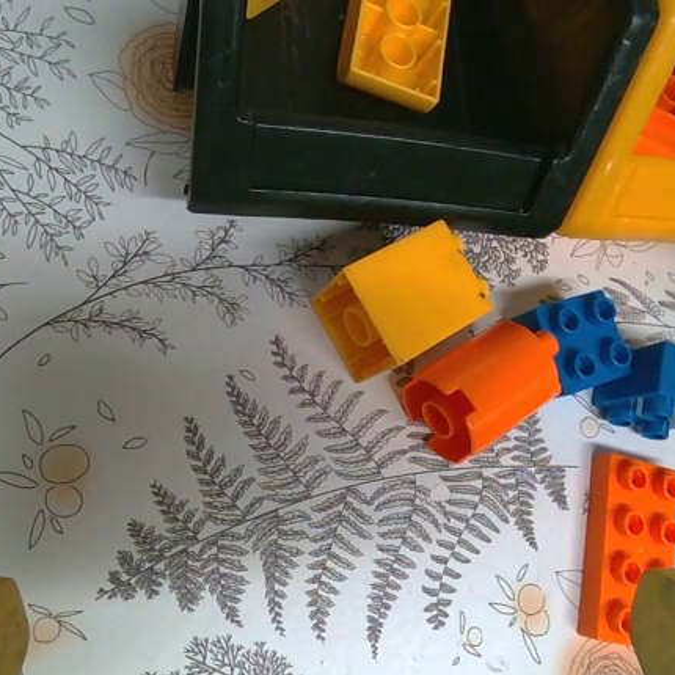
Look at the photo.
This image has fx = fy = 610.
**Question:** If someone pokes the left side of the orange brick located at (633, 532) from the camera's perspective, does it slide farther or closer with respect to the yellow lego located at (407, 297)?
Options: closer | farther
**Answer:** farther

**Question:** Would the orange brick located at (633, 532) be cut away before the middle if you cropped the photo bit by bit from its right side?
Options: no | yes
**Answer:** yes

